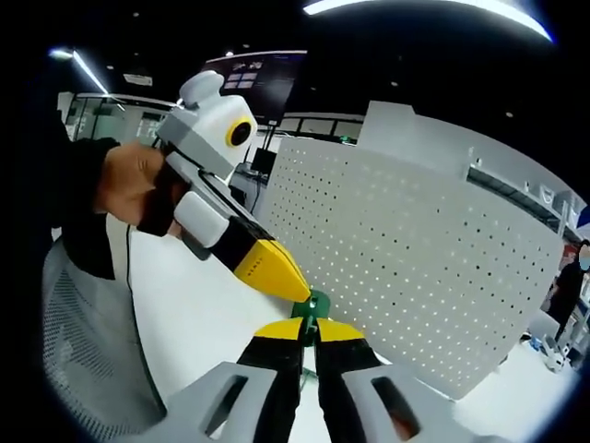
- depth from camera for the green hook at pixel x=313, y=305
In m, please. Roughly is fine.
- 0.12 metres
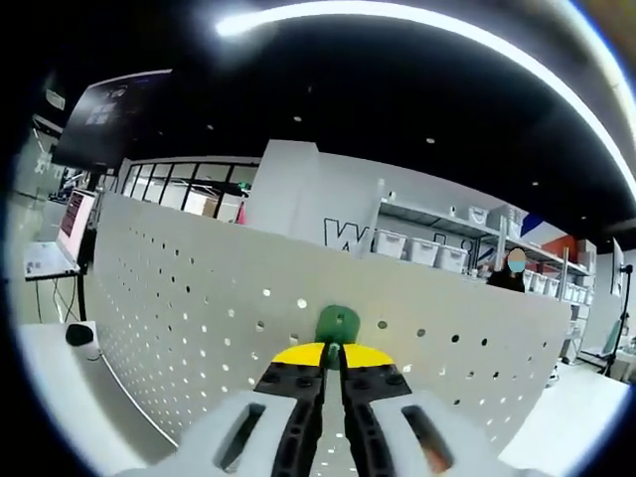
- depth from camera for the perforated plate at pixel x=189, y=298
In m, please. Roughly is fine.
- 0.15 metres
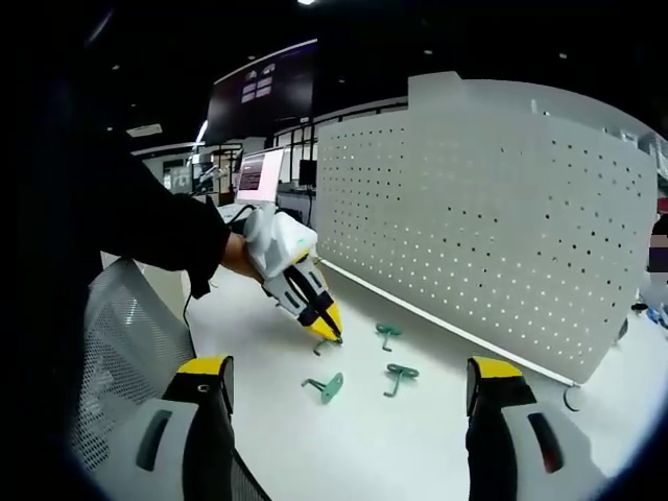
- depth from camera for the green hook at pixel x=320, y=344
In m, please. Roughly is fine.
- 0.32 metres
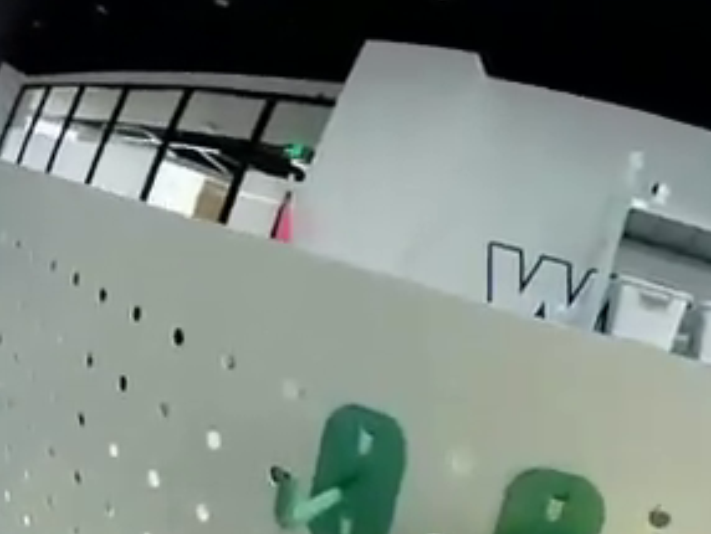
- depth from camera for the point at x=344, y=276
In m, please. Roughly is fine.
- 0.15 metres
